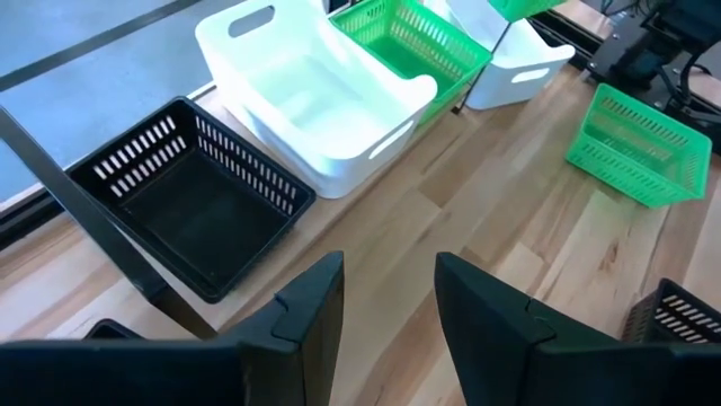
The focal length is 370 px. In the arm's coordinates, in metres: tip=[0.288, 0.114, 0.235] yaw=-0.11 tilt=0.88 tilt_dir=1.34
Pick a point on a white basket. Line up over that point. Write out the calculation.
White basket: pixel (304, 96)
Spot straight below the gripper: (334, 368)
Error right in the image ≈ -0.049 m
Error up in the image ≈ 0.275 m
Image right, in the arm's axes = (cos(yaw), sin(yaw)) = (cos(-0.11), sin(-0.11)) = (0.994, -0.110)
Image up, in the arm's axes = (-sin(yaw), cos(yaw)) = (0.110, 0.994)
Move = error right × image right + error up × image up = -0.049 × (0.994, -0.110) + 0.275 × (0.110, 0.994) = (-0.018, 0.279) m
Goal = tip + move = (0.288, 0.114) + (-0.018, 0.279) = (0.270, 0.393) m
Distance to move = √((-0.018)² + 0.279²) = 0.280 m
Lined up before moving (within 0.02 m)? 0.280 ≥ 0.02, so no
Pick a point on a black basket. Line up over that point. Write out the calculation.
Black basket: pixel (193, 203)
Spot straight below the gripper: (334, 368)
Error right in the image ≈ -0.141 m
Error up in the image ≈ 0.135 m
Image right, in the arm's axes = (cos(yaw), sin(yaw)) = (cos(-0.11), sin(-0.11)) = (0.994, -0.110)
Image up, in the arm's axes = (-sin(yaw), cos(yaw)) = (0.110, 0.994)
Move = error right × image right + error up × image up = -0.141 × (0.994, -0.110) + 0.135 × (0.110, 0.994) = (-0.125, 0.150) m
Goal = tip + move = (0.288, 0.114) + (-0.125, 0.150) = (0.163, 0.264) m
Distance to move = √((-0.125)² + 0.150²) = 0.195 m
Lined up before moving (within 0.02 m)? 0.195 ≥ 0.02, so no
